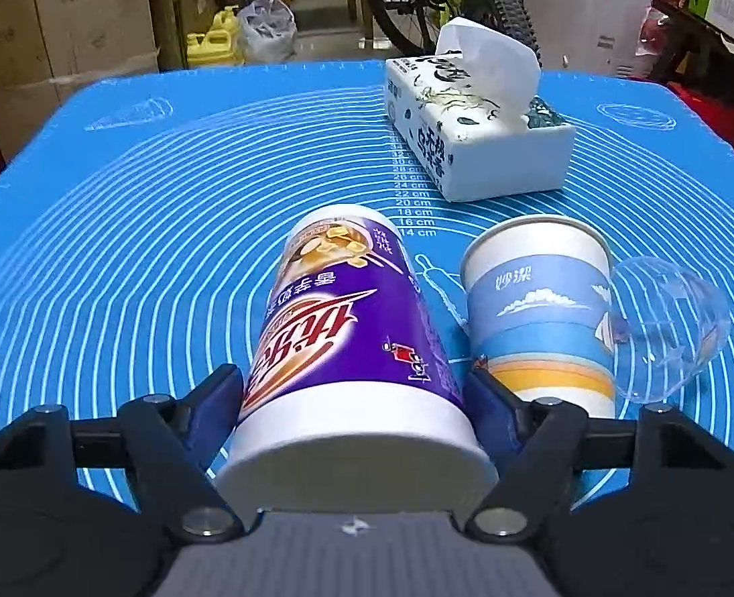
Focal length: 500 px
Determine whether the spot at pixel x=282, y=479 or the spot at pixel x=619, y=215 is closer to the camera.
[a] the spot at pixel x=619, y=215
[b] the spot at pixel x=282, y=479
b

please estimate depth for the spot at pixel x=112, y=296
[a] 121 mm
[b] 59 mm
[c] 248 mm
c

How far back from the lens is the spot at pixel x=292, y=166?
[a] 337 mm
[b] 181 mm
a

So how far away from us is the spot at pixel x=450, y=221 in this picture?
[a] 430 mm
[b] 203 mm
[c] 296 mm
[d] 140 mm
c

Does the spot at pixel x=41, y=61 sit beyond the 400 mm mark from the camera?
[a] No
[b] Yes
b

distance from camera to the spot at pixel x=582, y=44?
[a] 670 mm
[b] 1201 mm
b

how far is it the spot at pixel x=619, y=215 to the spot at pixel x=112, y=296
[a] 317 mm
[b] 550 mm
a

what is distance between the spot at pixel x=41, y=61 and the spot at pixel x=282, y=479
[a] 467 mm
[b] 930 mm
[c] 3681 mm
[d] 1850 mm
b

